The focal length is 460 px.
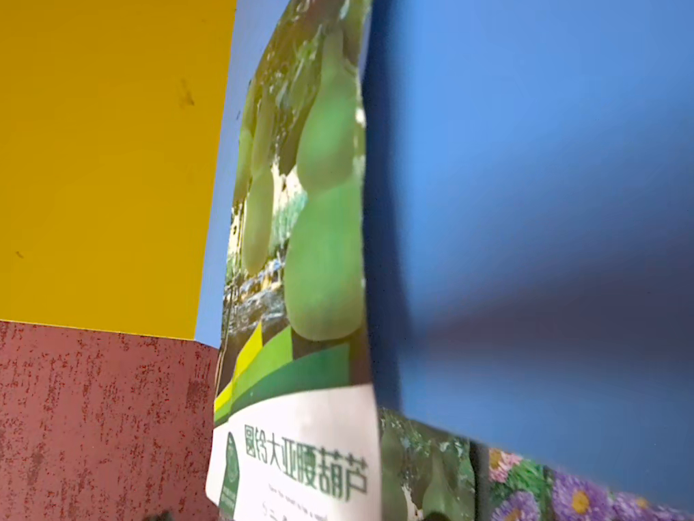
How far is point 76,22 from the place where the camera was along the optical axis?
0.221m

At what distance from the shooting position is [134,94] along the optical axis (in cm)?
23.5

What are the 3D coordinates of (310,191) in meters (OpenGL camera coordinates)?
(-0.011, 0.018, -0.127)

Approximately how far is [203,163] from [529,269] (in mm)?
218

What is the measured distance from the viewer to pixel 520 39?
0.258 feet

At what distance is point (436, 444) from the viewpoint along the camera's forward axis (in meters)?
0.272

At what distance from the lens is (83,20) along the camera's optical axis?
22.3 cm

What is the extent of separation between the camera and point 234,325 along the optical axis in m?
0.171

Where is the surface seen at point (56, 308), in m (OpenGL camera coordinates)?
(-0.145, -0.022, -0.210)

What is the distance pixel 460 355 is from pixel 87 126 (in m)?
0.222

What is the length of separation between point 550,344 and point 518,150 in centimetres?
2.8

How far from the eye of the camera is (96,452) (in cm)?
54.9

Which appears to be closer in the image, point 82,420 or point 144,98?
point 144,98

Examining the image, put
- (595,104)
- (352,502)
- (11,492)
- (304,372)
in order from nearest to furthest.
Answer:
(595,104), (352,502), (304,372), (11,492)

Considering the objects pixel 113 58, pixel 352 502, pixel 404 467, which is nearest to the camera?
pixel 352 502

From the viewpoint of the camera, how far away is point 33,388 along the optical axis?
51.5 centimetres

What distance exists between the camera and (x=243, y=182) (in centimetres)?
18.5

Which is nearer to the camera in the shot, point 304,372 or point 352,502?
point 352,502

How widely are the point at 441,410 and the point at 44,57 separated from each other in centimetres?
24.1

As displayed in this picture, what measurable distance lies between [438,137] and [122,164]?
195mm

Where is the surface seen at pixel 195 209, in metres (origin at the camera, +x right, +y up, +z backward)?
(-0.086, 0.027, -0.250)

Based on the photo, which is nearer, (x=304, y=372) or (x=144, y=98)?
(x=304, y=372)
